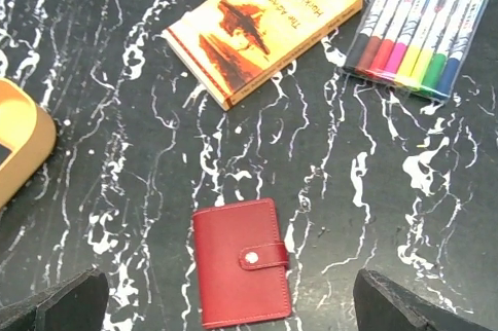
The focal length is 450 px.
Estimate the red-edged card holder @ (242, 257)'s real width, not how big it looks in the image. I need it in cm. I'd estimate 8.0 cm.
